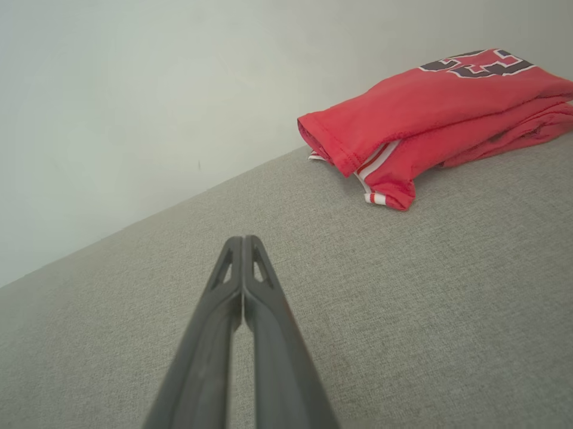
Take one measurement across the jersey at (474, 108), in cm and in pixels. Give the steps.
Actual size ≈ 20.1 cm
Opposite edges: (338, 169), (553, 74)
Size in the image = √((553 − 338)² + (169 − 74)²) = 235 px
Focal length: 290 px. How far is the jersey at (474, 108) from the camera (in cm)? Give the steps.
Distance from the camera = focal length × actual size ÷ size in the image = 290 × 20.1 ÷ 235 = 24.8 cm
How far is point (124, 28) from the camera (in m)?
0.485
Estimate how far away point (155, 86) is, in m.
0.537
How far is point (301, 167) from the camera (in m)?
0.379
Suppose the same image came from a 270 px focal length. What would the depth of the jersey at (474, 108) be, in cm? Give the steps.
Distance from the camera = focal length × actual size ÷ size in the image = 270 × 20.1 ÷ 235 = 23.1 cm
